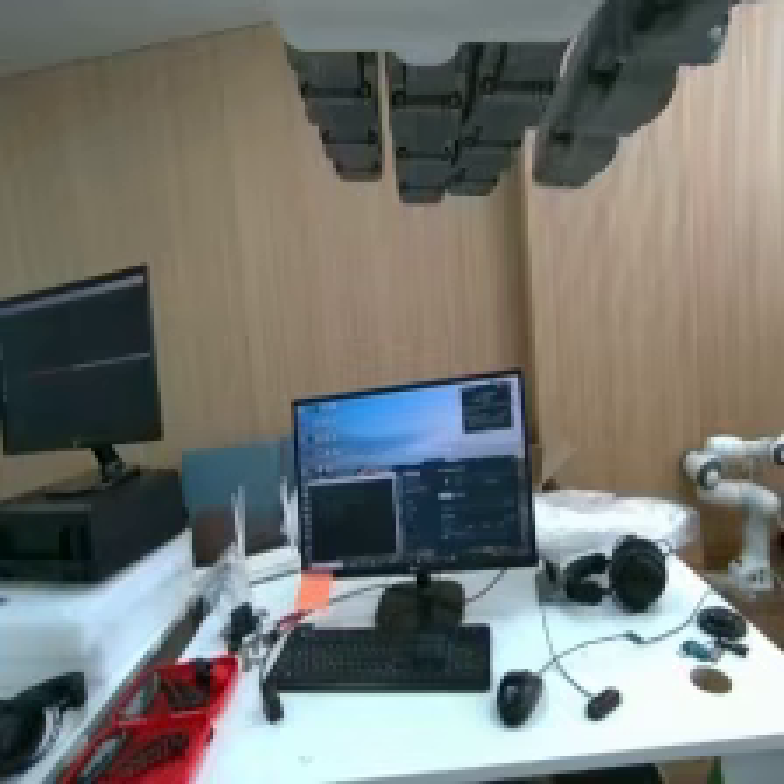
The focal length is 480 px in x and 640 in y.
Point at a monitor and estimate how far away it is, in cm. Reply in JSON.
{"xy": [421, 481], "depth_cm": 109.1}
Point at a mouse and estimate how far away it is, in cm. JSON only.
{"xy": [519, 698], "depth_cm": 78.2}
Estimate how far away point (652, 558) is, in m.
0.984
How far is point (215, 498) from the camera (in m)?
2.641
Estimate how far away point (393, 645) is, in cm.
98.2
